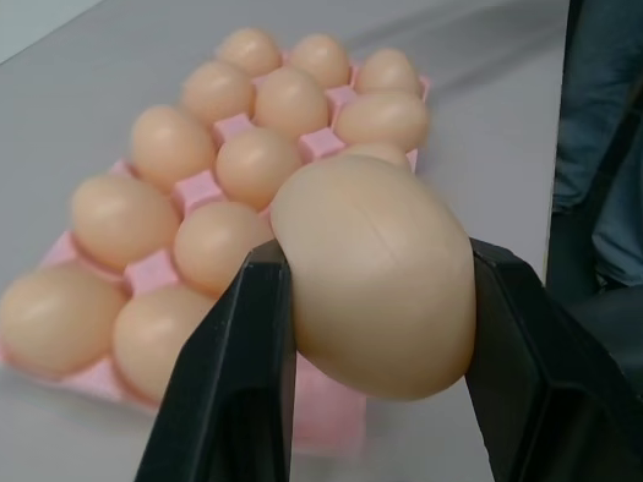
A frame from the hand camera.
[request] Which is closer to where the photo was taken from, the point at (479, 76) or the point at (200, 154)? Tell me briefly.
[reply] The point at (200, 154) is nearer the lens.
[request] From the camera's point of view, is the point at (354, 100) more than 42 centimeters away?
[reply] No.
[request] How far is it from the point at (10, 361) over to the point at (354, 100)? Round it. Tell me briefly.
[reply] Close to 18 centimeters.
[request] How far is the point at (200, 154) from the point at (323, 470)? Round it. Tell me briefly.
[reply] Around 14 centimeters, point to point.
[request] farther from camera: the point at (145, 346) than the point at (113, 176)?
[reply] No.
